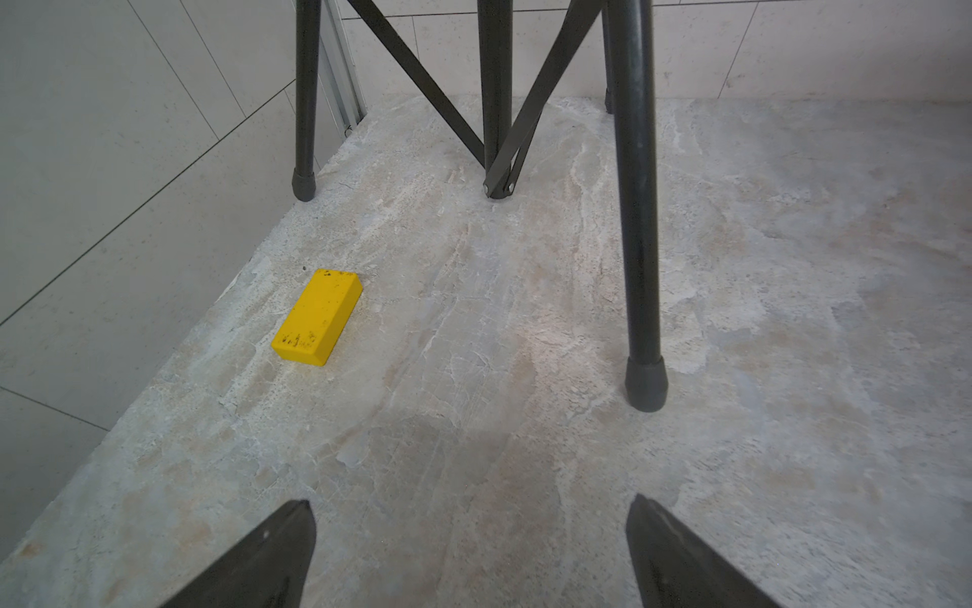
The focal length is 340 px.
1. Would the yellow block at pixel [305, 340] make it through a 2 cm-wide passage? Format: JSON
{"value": false}
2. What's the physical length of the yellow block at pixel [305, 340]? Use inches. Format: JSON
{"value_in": 2.4}
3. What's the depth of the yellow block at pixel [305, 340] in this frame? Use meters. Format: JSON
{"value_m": 0.198}
